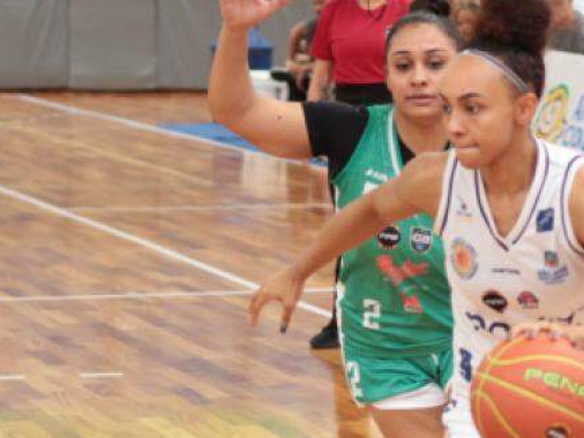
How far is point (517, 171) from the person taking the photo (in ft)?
16.2

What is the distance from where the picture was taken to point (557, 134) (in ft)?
50.9

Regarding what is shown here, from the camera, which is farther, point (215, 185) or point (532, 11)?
point (215, 185)

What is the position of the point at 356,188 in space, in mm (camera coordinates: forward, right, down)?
(6359, 180, -86)

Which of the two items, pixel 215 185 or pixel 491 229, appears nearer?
pixel 491 229

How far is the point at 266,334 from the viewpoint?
11.2m

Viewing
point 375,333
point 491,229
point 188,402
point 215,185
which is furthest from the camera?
point 215,185

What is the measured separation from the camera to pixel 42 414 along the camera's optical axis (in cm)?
924

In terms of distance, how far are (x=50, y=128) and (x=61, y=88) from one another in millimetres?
6324

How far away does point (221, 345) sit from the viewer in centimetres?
1087

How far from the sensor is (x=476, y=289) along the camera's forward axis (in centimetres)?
503

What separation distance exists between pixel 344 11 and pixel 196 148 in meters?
11.0

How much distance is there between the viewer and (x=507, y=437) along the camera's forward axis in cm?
467

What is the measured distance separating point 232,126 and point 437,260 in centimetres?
68

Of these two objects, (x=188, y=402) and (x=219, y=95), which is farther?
(x=188, y=402)

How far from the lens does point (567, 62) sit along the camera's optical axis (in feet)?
51.8

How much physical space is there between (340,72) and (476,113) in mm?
5612

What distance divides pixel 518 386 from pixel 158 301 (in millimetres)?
7773

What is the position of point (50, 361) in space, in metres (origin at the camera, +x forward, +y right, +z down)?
(10.47, -1.10, 0.65)

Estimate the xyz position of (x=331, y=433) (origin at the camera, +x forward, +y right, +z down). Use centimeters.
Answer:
(883, 15, 83)

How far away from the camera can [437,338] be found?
6.04 m

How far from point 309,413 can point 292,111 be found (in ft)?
10.1

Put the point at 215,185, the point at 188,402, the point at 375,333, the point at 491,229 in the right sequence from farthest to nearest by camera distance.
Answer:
1. the point at 215,185
2. the point at 188,402
3. the point at 375,333
4. the point at 491,229
